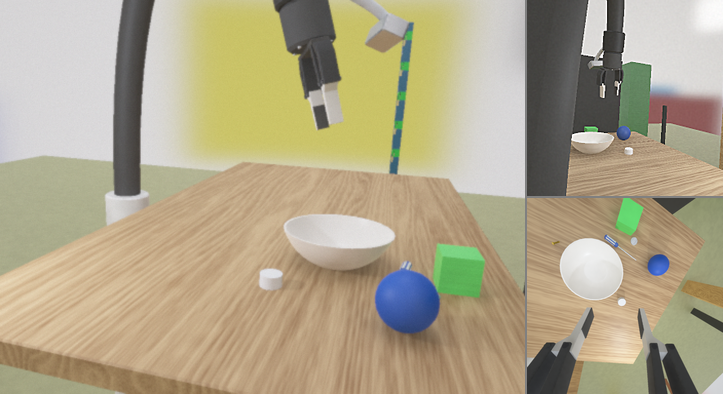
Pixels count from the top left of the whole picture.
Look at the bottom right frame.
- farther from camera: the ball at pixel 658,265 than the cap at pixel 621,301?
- Nope
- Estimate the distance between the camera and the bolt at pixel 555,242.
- 23.8cm
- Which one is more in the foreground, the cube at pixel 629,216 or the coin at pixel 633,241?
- The cube
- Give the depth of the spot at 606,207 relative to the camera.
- 23.8cm
